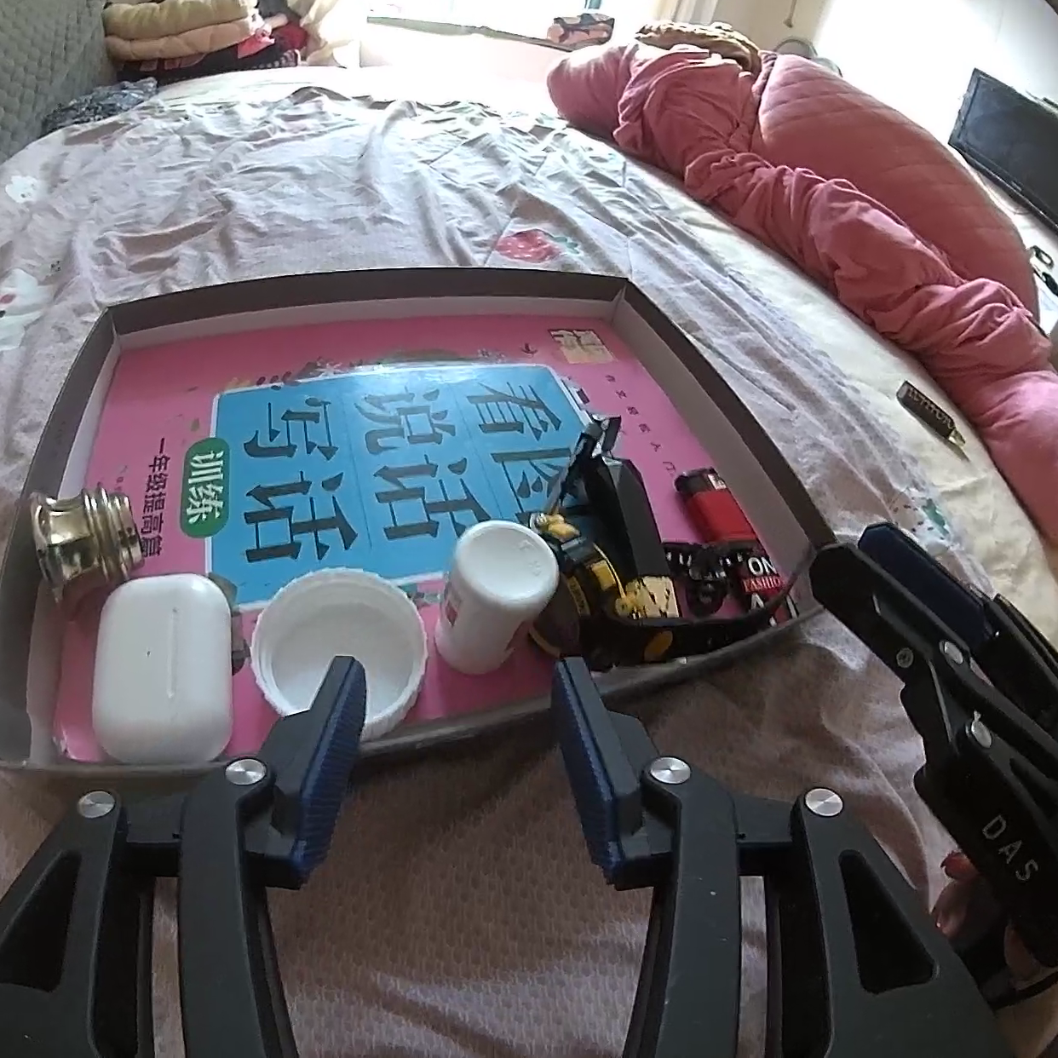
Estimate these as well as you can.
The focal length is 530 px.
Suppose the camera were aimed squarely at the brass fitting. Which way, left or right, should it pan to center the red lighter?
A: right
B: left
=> A
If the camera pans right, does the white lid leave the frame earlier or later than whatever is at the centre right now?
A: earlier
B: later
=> A
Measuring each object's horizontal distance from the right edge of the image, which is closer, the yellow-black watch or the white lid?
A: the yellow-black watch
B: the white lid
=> A
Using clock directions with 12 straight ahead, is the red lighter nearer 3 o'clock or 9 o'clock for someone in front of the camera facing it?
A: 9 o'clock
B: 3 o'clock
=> A
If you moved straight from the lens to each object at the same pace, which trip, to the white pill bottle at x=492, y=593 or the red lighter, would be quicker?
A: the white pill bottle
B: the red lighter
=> A
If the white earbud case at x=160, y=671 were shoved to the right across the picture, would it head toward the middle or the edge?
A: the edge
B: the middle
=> B
